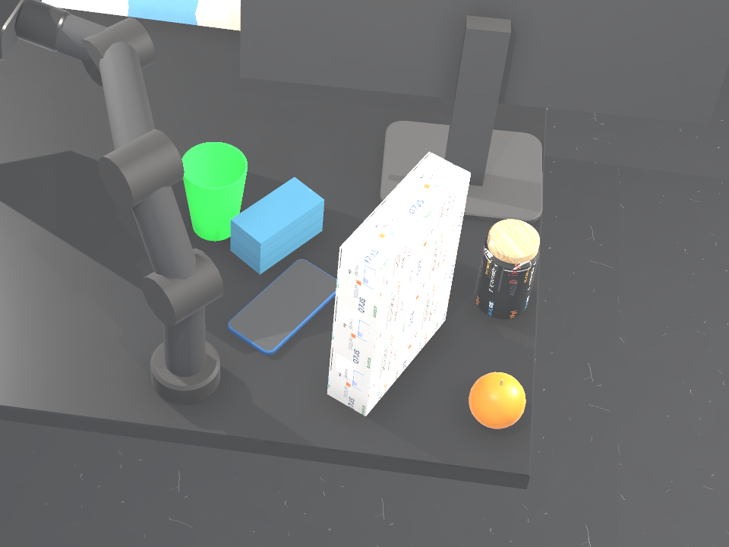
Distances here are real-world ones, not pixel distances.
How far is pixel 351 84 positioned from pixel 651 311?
1.058m

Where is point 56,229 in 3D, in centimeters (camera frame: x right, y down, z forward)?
(-40.0, -5.7, 195.7)

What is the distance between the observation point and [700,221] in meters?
2.968

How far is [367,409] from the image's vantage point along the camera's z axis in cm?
178.8

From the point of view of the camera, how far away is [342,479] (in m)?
2.518

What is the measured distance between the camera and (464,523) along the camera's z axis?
8.135 ft

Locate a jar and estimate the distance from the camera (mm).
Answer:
[507, 269], 1832 mm

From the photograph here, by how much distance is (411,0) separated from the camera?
1.851 m

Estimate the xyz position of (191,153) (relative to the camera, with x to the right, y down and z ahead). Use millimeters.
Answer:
(-220, -153, 1916)

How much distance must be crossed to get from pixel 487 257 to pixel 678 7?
38.2cm

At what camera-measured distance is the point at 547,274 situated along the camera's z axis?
2.848m

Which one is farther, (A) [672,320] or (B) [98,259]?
(A) [672,320]

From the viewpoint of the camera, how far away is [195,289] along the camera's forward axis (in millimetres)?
1662

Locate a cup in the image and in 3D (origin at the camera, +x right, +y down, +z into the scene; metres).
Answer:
(214,202), at (-0.189, -0.089, 1.894)

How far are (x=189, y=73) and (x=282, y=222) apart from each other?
0.373 metres

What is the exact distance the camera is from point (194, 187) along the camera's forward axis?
6.168ft

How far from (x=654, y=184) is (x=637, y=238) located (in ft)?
0.525

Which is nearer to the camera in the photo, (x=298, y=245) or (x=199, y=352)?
(x=199, y=352)

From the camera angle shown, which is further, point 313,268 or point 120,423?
point 313,268
